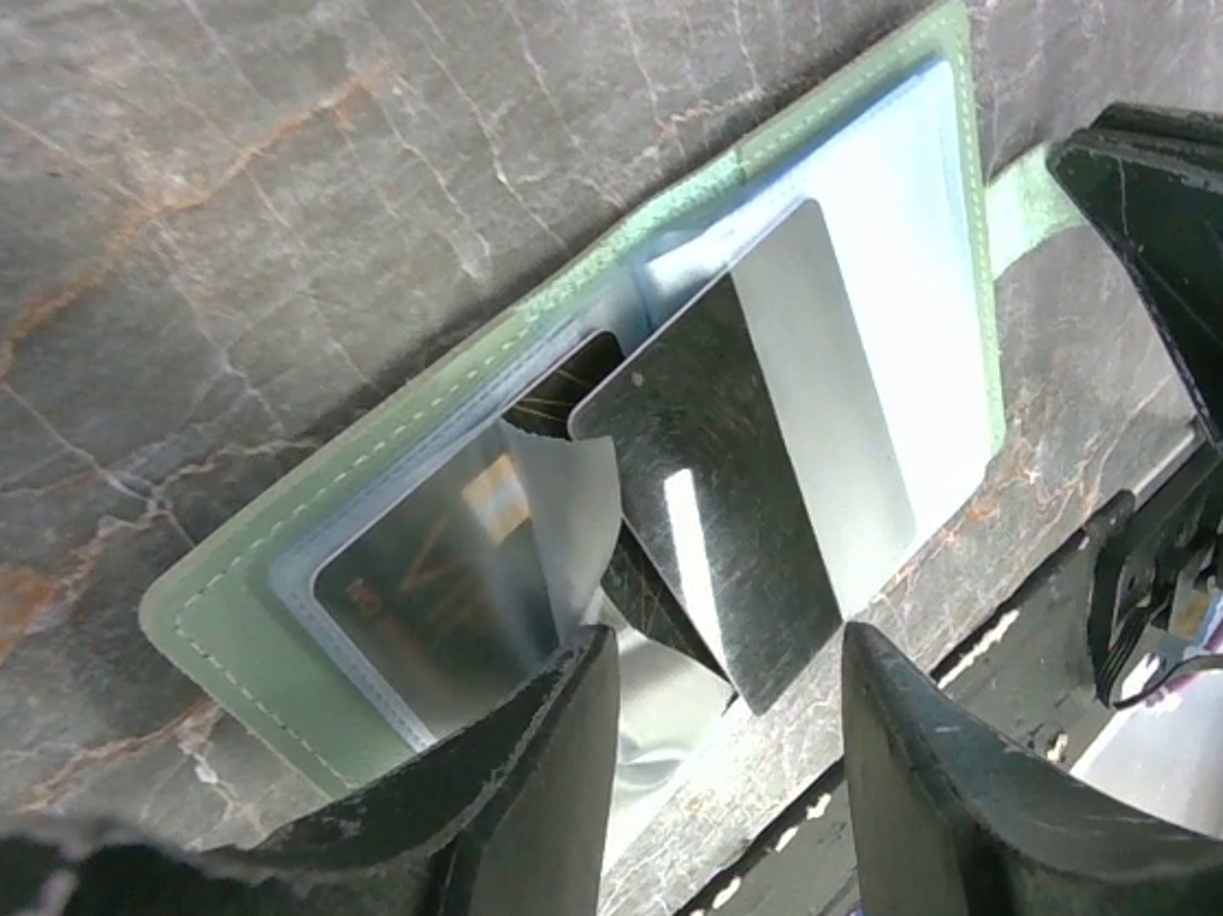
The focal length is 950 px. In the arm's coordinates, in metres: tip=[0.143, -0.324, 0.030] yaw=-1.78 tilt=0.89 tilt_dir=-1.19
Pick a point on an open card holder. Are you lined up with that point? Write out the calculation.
Open card holder: at (233, 619)
Spot straight below the gripper: (657, 611)
Gap right in the image ≈ -0.062 m
Gap up in the image ≈ 0.022 m
Image right, in the arm's axes = (cos(yaw), sin(yaw)) = (cos(-1.78), sin(-1.78)) = (-0.208, -0.978)
Image up, in the arm's axes = (-sin(yaw), cos(yaw)) = (0.978, -0.208)
Move = gap right × image right + gap up × image up = -0.062 × (-0.208, -0.978) + 0.022 × (0.978, -0.208) = (0.034, 0.056) m
Goal = tip + move = (0.143, -0.324) + (0.034, 0.056) = (0.177, -0.268) m
Length of the move = √(0.034² + 0.056²) = 0.066 m
Lined up (within 0.02 m)? 0.066 ≥ 0.02, so no
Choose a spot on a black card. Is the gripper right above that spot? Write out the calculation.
Black card: at (737, 472)
Spot straight below the gripper: (657, 611)
Gap right in the image ≈ 0.016 m
Gap up in the image ≈ 0.021 m
Image right, in the arm's axes = (cos(yaw), sin(yaw)) = (cos(-1.78), sin(-1.78)) = (-0.208, -0.978)
Image up, in the arm's axes = (-sin(yaw), cos(yaw)) = (0.978, -0.208)
Move = gap right × image right + gap up × image up = 0.016 × (-0.208, -0.978) + 0.021 × (0.978, -0.208) = (0.017, -0.020) m
Goal = tip + move = (0.143, -0.324) + (0.017, -0.020) = (0.160, -0.344) m
Length of the move = √(0.017² + (-0.020)²) = 0.026 m
Lined up (within 0.02 m)? 0.026 ≥ 0.02, so no
